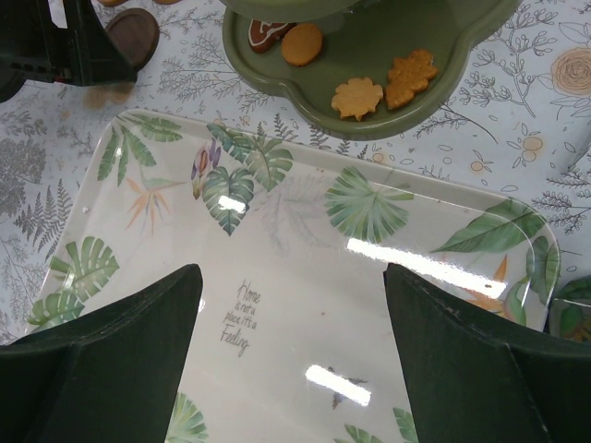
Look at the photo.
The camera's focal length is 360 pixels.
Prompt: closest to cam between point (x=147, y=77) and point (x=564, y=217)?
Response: point (x=564, y=217)

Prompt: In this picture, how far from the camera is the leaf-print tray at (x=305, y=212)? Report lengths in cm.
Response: 32.1

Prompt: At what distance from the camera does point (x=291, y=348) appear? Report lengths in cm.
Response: 30.3

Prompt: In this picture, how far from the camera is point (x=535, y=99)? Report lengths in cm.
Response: 28.0

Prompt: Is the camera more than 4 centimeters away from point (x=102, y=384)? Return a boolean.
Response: true

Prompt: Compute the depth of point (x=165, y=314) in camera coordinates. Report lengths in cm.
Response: 10.9

